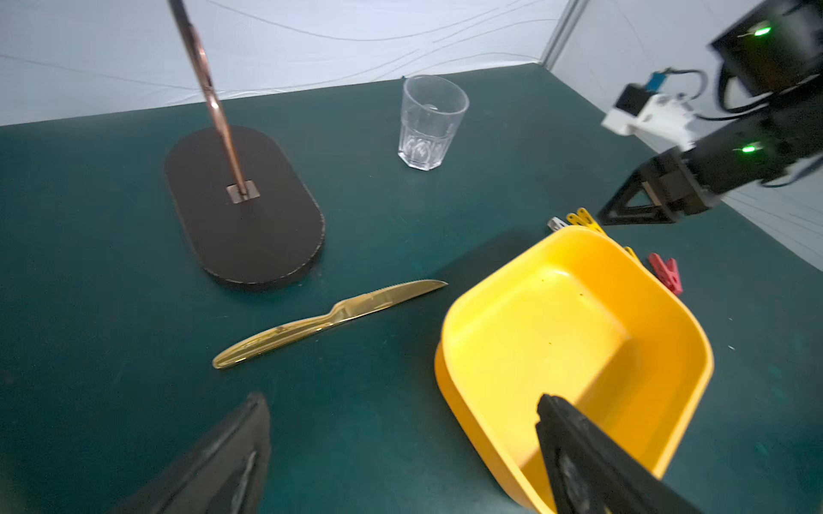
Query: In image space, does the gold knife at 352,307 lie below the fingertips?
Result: no
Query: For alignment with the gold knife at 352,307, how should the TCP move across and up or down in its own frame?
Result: left by 52 mm, down by 80 mm
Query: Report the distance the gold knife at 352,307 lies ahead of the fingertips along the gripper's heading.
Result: 156 mm
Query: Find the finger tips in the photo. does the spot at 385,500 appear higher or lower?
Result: lower
